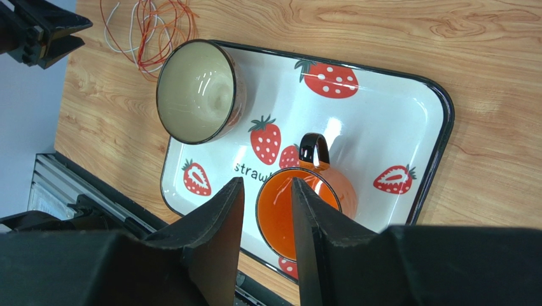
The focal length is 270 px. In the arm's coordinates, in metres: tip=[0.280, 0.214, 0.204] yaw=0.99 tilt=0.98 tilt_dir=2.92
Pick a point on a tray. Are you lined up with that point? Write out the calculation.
Tray: at (384, 122)
Going straight down, the gripper lands at: (329, 171)
Error right in the picture ≈ 0.043 m
Error up in the picture ≈ 0.051 m
Picture right, in the arm's axes = (cos(yaw), sin(yaw)) = (cos(0.99), sin(0.99)) = (0.549, 0.836)
Picture up, in the arm's axes = (-sin(yaw), cos(yaw)) = (-0.836, 0.549)
Move = error right · picture right + error up · picture up = 0.043 · (0.549, 0.836) + 0.051 · (-0.836, 0.549) = (-0.019, 0.064) m
Target = tip + move = (0.280, 0.214) + (-0.019, 0.064) = (0.261, 0.278) m
Length of the move = √((-0.019)² + 0.064²) = 0.067 m
Lined up (within 0.02 m)? 0.067 ≥ 0.02, so no
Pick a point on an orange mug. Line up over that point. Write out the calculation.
Orange mug: at (330, 184)
Going straight down, the gripper lands at: (329, 171)
Error right in the picture ≈ 0.006 m
Error up in the picture ≈ -0.011 m
Picture right, in the arm's axes = (cos(yaw), sin(yaw)) = (cos(0.99), sin(0.99)) = (0.549, 0.836)
Picture up, in the arm's axes = (-sin(yaw), cos(yaw)) = (-0.836, 0.549)
Move = error right · picture right + error up · picture up = 0.006 · (0.549, 0.836) + (-0.011) · (-0.836, 0.549) = (0.012, -0.001) m
Target = tip + move = (0.280, 0.214) + (0.012, -0.001) = (0.292, 0.213) m
Length of the move = √(0.012² + (-0.001)²) = 0.012 m
Lined up already (within 0.02 m)? 0.012 < 0.02, so yes
